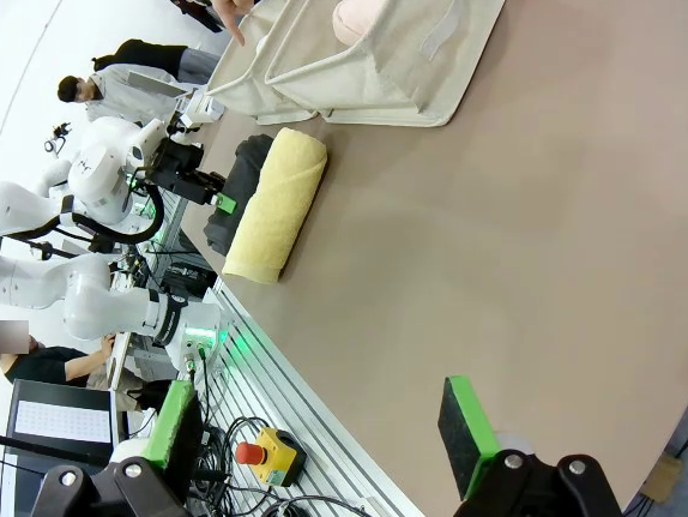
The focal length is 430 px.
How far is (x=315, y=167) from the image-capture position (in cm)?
57.5

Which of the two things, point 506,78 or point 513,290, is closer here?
point 513,290

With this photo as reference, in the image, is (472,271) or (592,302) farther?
(472,271)

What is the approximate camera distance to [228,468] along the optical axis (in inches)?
33.03

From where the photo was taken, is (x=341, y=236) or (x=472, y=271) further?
(x=341, y=236)

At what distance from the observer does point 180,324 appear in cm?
100.1

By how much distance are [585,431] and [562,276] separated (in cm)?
11.2

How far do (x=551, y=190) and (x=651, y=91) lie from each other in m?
0.12

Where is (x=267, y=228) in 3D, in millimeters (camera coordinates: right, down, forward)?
(-100, -40, 569)

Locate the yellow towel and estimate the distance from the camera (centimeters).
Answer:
(275, 200), 56.5 centimeters

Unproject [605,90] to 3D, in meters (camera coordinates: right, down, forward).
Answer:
(0.215, -0.139, 0.294)

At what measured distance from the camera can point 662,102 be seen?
0.824 feet

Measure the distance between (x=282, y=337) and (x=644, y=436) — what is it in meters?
0.44

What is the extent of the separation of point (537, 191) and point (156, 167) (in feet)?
1.96

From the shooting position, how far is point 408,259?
0.42 metres

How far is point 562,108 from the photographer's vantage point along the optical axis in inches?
12.81

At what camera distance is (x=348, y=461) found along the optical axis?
59.0 centimetres

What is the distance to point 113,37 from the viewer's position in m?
4.08
